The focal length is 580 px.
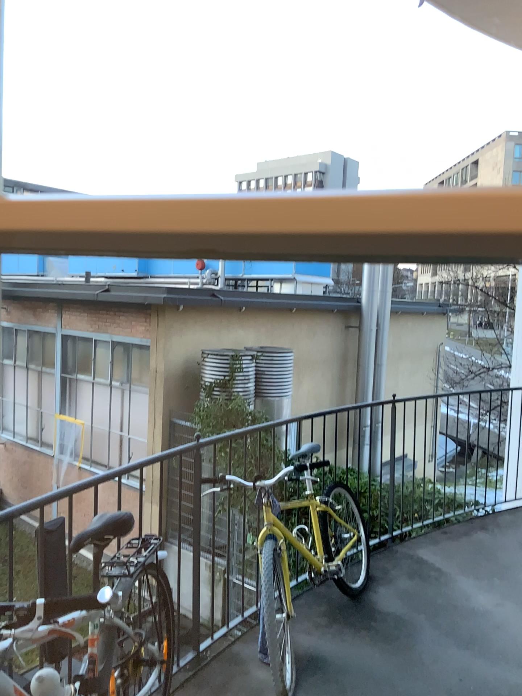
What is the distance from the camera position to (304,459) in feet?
2.20

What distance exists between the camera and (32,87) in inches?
30.4

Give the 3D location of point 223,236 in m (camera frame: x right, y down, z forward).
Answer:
(-0.02, -0.05, 0.30)

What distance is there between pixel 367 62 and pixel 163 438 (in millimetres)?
2480

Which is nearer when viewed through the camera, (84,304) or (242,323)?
(84,304)

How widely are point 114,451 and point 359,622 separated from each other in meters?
0.50

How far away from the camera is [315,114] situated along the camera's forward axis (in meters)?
2.23

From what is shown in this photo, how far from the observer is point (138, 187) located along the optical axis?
1080mm

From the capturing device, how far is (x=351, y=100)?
9.10 feet

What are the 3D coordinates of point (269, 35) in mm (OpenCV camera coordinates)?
(28, -910, 1727)

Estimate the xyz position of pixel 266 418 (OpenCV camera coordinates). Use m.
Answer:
(0.02, 0.25, 1.88)

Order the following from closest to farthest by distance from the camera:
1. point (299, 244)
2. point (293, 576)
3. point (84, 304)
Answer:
point (299, 244) → point (293, 576) → point (84, 304)

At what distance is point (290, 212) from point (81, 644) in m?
0.94

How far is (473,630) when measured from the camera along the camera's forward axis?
2.33 ft

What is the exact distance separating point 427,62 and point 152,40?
376 centimetres

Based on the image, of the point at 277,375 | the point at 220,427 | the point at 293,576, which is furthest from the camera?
the point at 277,375

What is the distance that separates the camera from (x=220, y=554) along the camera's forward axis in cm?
164

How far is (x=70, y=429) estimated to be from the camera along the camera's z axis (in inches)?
35.0

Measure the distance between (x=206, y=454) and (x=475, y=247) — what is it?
1.30m

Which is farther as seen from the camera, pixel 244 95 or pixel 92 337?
pixel 244 95

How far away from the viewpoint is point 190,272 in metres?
1.37

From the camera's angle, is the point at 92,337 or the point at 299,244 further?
the point at 92,337

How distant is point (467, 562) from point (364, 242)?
0.61m
